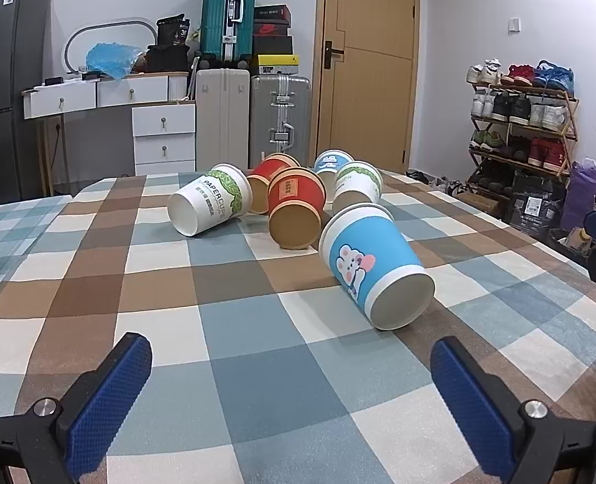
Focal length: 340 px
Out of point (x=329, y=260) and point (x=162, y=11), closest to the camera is point (x=329, y=260).
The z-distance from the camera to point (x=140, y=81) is 1.47 meters.
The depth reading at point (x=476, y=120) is 1.82 meters.
